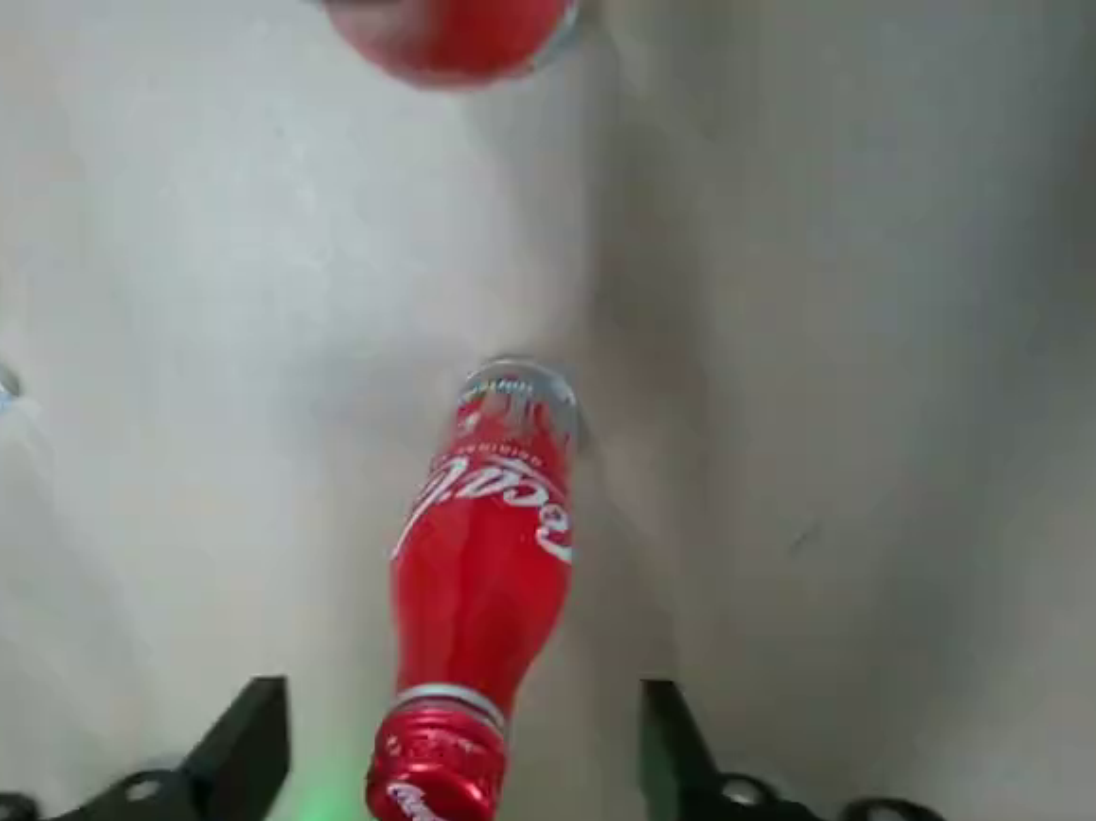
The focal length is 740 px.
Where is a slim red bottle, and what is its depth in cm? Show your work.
Location: (479, 566)
Opposite edges: (391, 578), (552, 629)
Apparent size = sqrt((552 - 391)^2 + (629 - 578)^2) = 169 px
True size: about 4.6 cm
Depth = focal length * true size / apparent size = 740 * 4.6 / 169 = 20.1 cm
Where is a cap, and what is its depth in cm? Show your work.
Location: (438, 765)
Opposite edges: (373, 760), (498, 789)
Apparent size = sqrt((498 - 373)^2 + (789 - 760)^2) = 128 px
True size: about 2.6 cm
Depth = focal length * true size / apparent size = 740 * 2.6 / 128 = 15.0 cm
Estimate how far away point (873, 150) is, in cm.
24.1
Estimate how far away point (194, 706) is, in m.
0.418
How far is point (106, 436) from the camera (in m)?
0.333
